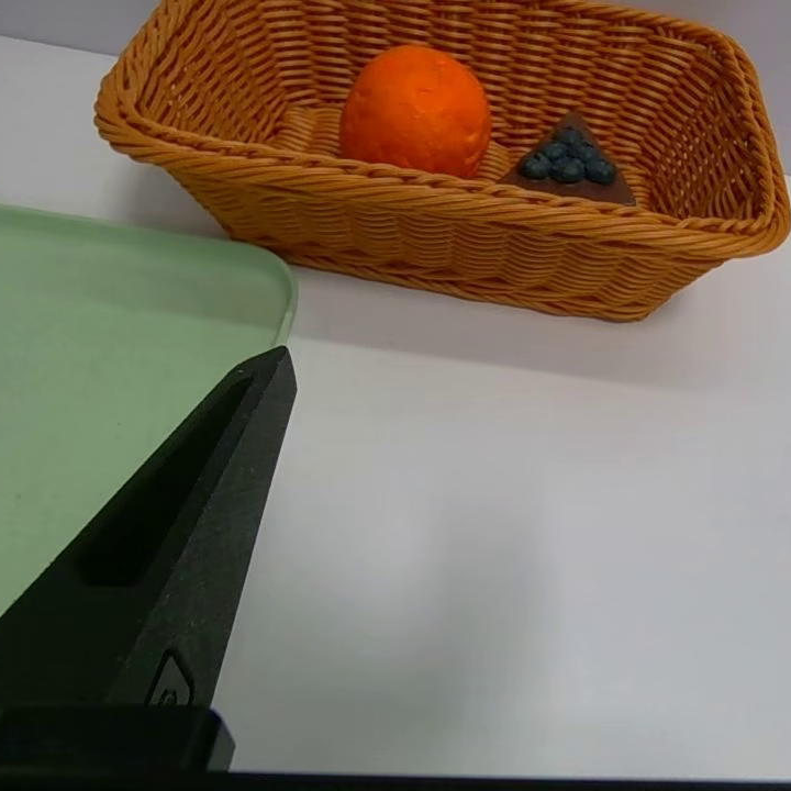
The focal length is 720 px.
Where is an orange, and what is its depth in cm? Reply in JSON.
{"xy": [414, 122], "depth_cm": 33.3}
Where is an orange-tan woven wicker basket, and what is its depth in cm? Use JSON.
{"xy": [224, 89], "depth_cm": 37.2}
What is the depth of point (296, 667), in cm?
24.8
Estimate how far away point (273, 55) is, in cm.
41.1
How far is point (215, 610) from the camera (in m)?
0.092
